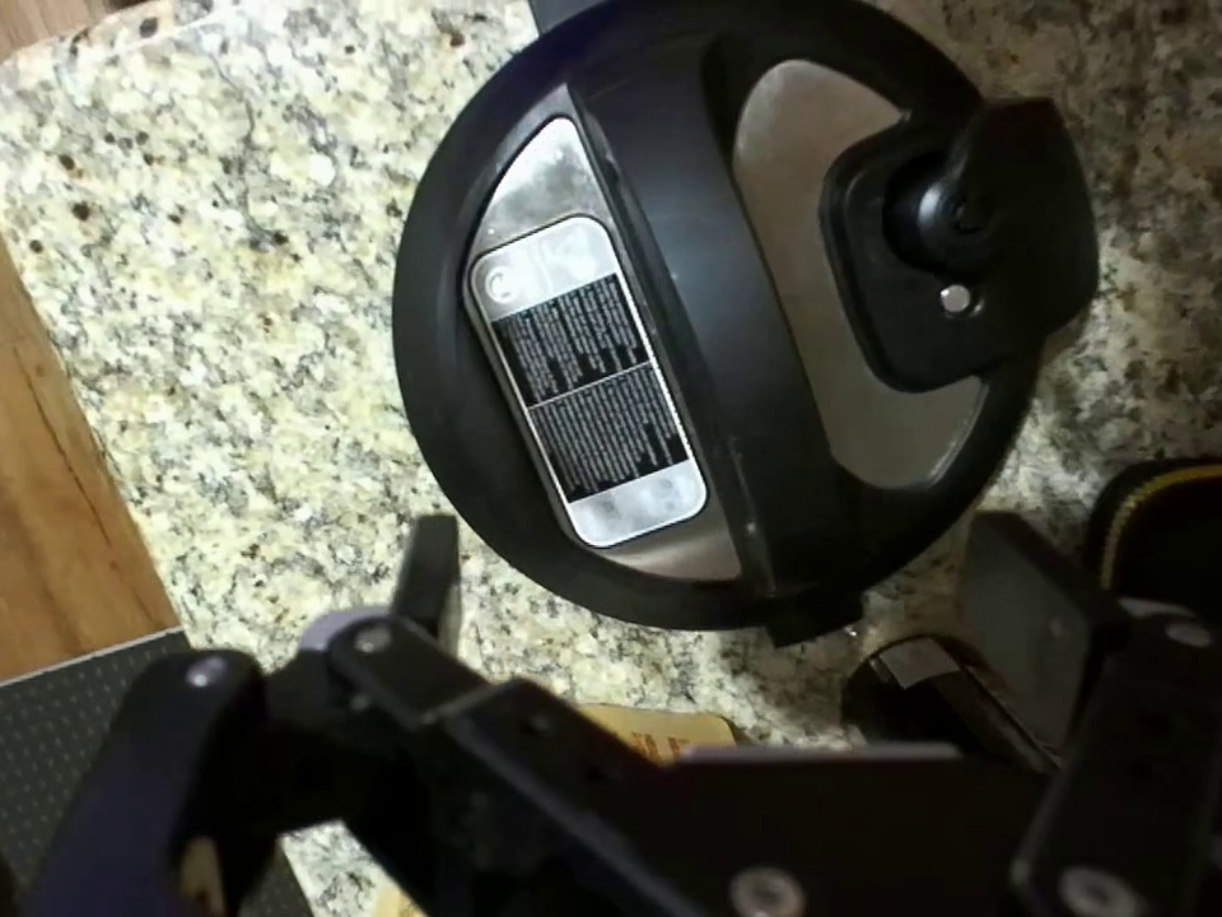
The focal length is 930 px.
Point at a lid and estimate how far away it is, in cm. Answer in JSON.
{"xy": [740, 311], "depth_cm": 25.0}
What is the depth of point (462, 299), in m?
0.303
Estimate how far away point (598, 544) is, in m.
0.323
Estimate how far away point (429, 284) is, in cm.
30.5
